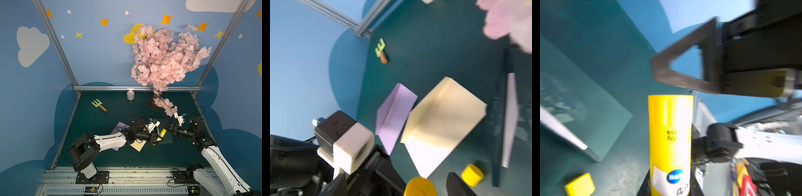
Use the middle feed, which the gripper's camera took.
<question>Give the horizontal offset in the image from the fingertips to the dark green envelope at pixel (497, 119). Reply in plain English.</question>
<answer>Compared with the fingertips, the dark green envelope at pixel (497, 119) sits off to the side by 0.179 m right.</answer>
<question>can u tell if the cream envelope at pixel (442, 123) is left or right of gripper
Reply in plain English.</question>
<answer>With the gripper as reference, the cream envelope at pixel (442, 123) sits to the right.</answer>
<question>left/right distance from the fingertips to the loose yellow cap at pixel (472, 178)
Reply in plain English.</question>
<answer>Compared with the fingertips, the loose yellow cap at pixel (472, 178) sits off to the side by 0.132 m right.</answer>
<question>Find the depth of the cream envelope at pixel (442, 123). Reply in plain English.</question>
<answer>From the viewpoint of this photo, the cream envelope at pixel (442, 123) is 0.315 m away.</answer>
